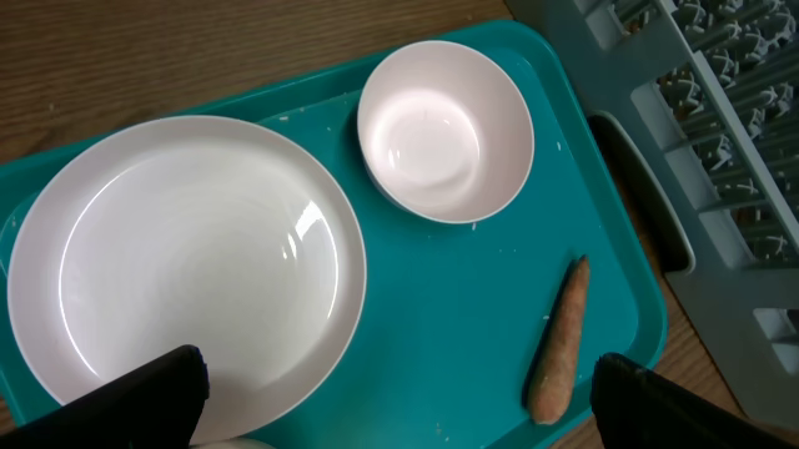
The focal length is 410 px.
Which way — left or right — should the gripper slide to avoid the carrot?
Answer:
left
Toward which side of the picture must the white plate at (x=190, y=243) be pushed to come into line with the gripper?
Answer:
right
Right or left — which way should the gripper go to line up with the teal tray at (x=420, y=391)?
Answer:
right
